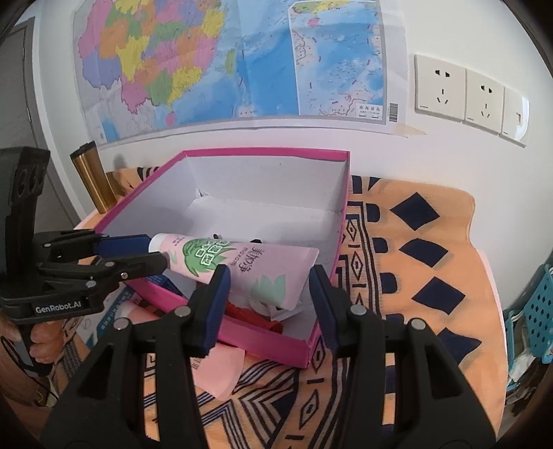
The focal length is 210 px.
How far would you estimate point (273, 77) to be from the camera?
10.72 inches

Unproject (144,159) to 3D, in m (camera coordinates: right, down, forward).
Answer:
(-0.336, -0.159, 0.497)

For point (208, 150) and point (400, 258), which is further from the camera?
point (208, 150)

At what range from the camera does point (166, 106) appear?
0.370 meters

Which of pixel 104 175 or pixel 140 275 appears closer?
pixel 140 275

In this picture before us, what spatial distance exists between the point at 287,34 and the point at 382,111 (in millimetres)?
177

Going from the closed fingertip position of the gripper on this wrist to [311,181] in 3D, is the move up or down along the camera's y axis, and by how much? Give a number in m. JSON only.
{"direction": "up", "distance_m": 0.089}

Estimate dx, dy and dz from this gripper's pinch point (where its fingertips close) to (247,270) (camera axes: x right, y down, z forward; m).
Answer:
(-0.014, -0.003, -0.002)

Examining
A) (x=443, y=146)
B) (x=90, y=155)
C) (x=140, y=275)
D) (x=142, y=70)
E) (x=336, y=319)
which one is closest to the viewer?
(x=336, y=319)

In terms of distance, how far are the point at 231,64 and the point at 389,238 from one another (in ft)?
1.210

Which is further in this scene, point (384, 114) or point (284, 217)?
point (284, 217)

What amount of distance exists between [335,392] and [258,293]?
0.133 metres

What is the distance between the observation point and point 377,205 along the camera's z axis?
0.299 metres

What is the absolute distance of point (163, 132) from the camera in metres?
0.413

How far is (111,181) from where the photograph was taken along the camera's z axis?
0.557m

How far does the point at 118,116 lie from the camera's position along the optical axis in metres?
0.437

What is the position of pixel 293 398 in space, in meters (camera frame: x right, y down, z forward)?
(0.023, 0.163, 0.138)

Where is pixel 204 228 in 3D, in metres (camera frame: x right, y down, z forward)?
(-0.105, 0.018, 0.345)

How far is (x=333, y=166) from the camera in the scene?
0.903 ft

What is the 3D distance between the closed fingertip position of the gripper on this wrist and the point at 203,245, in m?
0.059

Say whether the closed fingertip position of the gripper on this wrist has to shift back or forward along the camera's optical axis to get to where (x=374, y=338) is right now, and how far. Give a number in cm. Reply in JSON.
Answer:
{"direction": "back", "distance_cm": 7.2}

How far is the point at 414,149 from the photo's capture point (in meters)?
0.252

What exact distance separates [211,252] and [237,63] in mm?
299

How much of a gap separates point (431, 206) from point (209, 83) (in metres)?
0.421

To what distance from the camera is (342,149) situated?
0.305 meters

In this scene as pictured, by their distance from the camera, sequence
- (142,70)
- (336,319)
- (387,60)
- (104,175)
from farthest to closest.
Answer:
(104,175) > (142,70) > (387,60) > (336,319)

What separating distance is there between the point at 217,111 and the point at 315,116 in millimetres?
175
